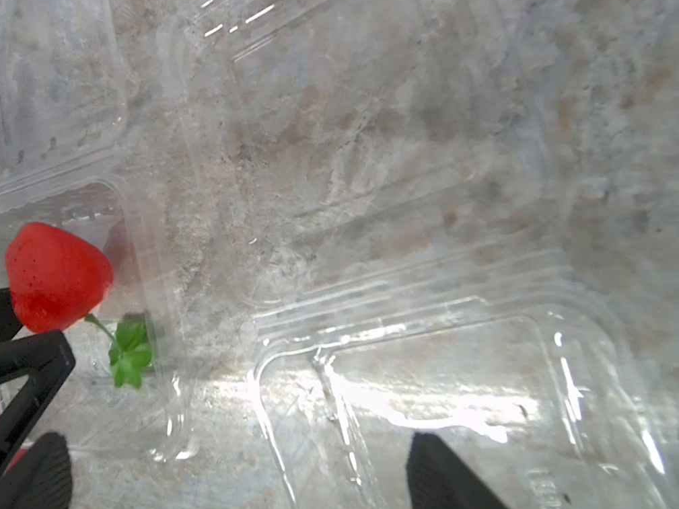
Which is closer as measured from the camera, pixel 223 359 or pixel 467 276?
pixel 467 276

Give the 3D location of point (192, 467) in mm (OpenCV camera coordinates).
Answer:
(-67, 89, 205)

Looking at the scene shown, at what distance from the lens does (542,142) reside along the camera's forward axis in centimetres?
14.4

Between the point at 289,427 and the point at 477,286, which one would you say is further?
the point at 289,427

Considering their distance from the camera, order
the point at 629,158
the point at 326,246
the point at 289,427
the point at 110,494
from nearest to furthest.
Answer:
the point at 629,158
the point at 326,246
the point at 289,427
the point at 110,494

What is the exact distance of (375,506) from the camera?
185 millimetres

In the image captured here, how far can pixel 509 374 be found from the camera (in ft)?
0.530

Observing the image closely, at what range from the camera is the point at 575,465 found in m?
0.163

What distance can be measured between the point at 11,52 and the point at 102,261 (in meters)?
0.109

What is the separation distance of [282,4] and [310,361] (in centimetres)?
12.3

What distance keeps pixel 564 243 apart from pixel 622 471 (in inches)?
2.55

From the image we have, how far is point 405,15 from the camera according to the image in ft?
0.471

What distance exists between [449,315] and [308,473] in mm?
83

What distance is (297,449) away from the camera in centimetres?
18.9

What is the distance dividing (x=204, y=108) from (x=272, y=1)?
0.148 feet

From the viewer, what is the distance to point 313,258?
0.556 ft

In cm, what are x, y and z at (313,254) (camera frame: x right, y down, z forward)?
(-1.1, 0.0, 16.9)

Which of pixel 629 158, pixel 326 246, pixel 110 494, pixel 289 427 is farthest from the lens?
pixel 110 494

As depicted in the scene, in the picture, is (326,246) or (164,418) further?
(164,418)

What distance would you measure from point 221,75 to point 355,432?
5.31 inches

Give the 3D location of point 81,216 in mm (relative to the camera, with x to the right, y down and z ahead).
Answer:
(-122, -16, 194)

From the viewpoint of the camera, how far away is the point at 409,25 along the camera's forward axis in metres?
0.144

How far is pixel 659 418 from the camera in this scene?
15.5 cm
